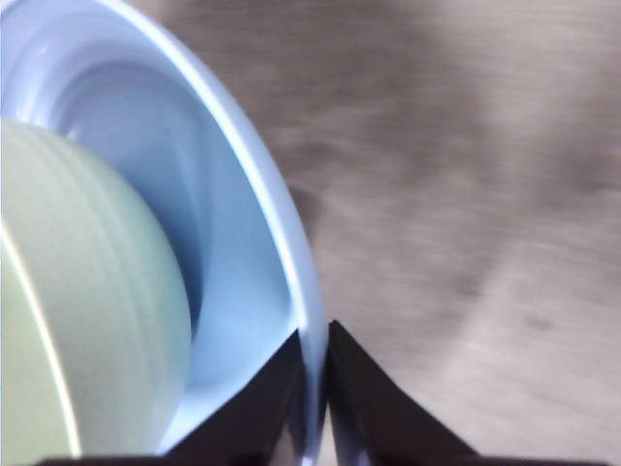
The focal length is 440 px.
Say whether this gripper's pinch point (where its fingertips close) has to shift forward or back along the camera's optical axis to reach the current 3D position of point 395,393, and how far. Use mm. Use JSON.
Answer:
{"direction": "back", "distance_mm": 40}

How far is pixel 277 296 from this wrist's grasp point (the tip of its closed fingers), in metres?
0.017

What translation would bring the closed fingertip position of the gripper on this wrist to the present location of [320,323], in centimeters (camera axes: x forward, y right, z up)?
(-2.9, 0.0, 1.0)

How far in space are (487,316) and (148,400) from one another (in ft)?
0.366

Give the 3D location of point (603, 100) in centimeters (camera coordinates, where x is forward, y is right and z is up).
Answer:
(13.1, 8.5, 3.9)

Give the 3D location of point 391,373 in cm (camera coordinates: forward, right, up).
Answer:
(17.3, 2.9, -5.6)

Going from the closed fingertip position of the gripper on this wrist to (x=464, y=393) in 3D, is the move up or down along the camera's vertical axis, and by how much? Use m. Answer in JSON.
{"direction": "down", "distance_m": 0.030}

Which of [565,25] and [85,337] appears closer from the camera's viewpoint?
[85,337]

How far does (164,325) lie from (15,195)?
0.046m

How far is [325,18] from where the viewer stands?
0.167m

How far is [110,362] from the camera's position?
95 mm

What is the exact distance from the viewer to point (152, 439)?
114mm

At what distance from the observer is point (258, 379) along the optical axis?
89 mm

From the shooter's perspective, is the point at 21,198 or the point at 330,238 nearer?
the point at 21,198

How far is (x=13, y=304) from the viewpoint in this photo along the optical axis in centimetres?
17.1

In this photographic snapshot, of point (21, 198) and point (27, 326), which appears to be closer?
point (21, 198)

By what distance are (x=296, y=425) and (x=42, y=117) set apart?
13.7cm

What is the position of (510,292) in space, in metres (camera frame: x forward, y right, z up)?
(0.149, 0.065, -0.021)

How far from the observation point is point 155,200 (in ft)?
0.474

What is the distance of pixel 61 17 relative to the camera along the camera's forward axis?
13.1 centimetres

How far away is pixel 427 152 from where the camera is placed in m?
0.156

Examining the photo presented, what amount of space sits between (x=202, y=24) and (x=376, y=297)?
140 millimetres

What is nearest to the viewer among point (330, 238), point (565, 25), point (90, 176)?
point (90, 176)

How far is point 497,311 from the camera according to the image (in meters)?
0.152

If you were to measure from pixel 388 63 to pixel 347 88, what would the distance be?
0.057 ft

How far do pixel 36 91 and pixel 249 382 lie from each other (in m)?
0.130

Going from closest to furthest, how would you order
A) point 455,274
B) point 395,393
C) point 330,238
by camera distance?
point 395,393 < point 455,274 < point 330,238
